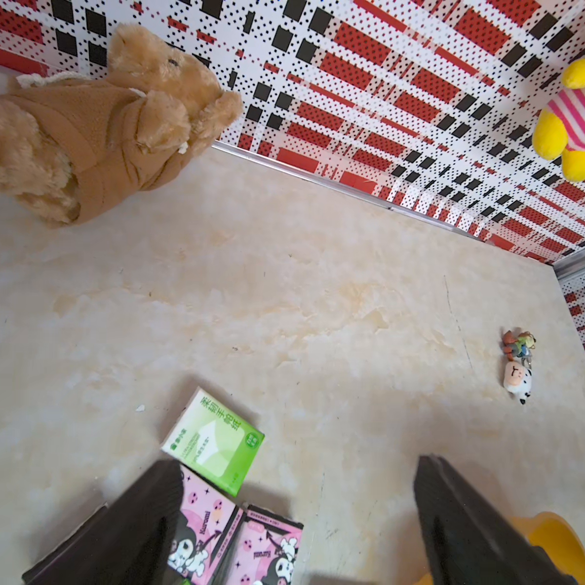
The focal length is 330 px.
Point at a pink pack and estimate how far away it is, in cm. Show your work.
Pixel: (268, 537)
Opposite edges: (234, 544), (295, 558)
Apparent size = √((295 − 234)² + (558 − 544)²) = 63 px
Physical size ≈ 5.2 cm
Distance = focal length × physical size / apparent size = 330 × 5.2 / 63 = 27.2 cm
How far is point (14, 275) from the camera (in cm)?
28.7
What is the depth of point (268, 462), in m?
0.317
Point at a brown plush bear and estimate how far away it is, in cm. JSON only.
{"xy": [70, 143], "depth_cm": 24.9}
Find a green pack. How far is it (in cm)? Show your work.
Pixel: (213, 441)
Opposite edges: (180, 418), (250, 465)
Apparent size = √((250 − 180)² + (465 − 418)²) = 84 px
Physical size ≈ 7.2 cm
Distance = focal length × physical size / apparent size = 330 × 7.2 / 84 = 28.3 cm
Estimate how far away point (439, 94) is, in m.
0.443
